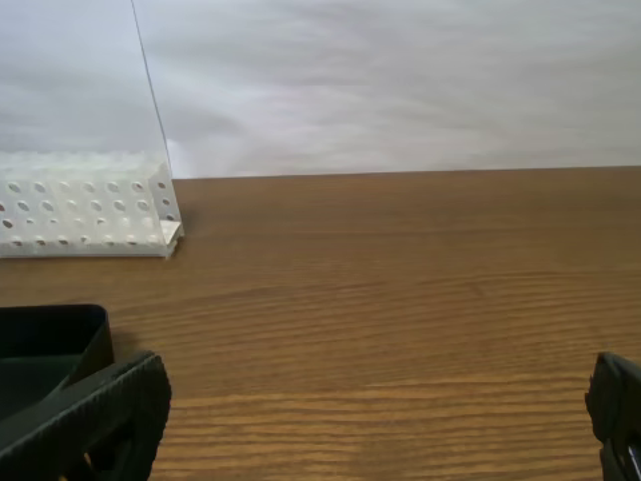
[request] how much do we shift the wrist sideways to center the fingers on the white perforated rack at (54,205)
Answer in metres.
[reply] left 0.330 m
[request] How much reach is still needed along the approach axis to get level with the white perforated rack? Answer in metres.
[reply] 0.277 m
